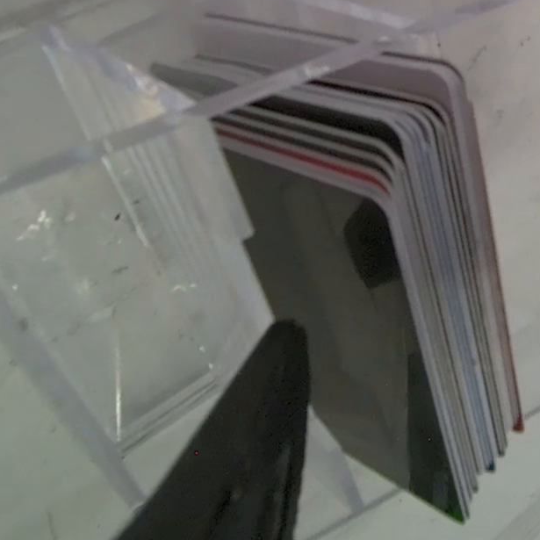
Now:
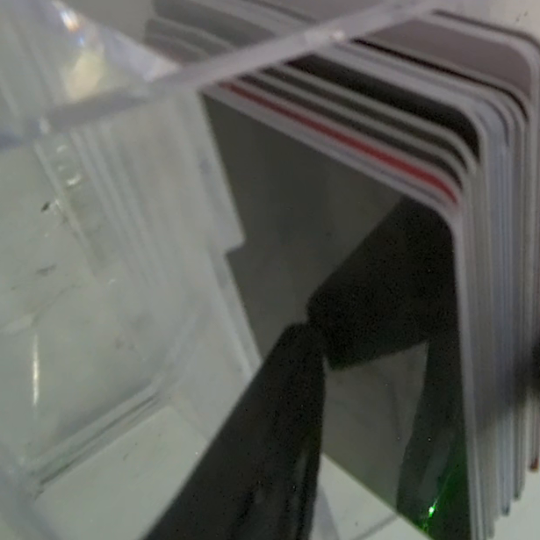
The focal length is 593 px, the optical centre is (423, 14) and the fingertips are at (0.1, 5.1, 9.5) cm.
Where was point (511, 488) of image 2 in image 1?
[492, 445]
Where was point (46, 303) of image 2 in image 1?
[122, 297]
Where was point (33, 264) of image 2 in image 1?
[110, 265]
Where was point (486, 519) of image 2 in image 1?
[469, 474]
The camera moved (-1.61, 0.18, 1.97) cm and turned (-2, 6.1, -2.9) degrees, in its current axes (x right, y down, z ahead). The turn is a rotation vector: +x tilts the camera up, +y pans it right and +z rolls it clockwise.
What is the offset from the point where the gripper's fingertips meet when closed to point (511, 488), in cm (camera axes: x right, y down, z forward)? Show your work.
Same point in image 1: (492, 445)
Lens distortion: small
Without the rotation = (492, 445) rotated by (2, -6.1, 2.9) degrees = (407, 413)
Shift in x = 407 - 511 = -104 px
Pixels from centre = 407 - 423 = -16 px
Depth = (focal length · move right - pixels from centre · move ahead) / shift = (593 · (-1.61) - (-16) · 1.97) / (-104) = (-954.73 - (-31.52)) / (-104) = -923.21 / (-104) = 8.9 cm
Right of the camera ≈ 1.3 cm
Down from the camera ≈ 6.6 cm
From the fingertips = (right, down, depth) - fingertips = (1.3, 6.6, 8.9) - (0.1, 5.1, 9.5) = (1.2, 1.5, -0.6) cm
Between the fingers? maybe
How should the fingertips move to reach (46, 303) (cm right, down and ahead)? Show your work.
Same point in image 1: (122, 297)
Lens distortion: small, but non-square pixels can throw off triangulation
Depth ≈ 11.3 cm
Right of the camera ≈ -7.2 cm
Down from the camera ≈ 5.2 cm
From the fingertips = (right, down, depth) - fingertips = (-7.2, 5.2, 11.3) - (0.1, 5.1, 9.5) = (-7.3, 0.1, 1.8) cm
Between the fingers? no
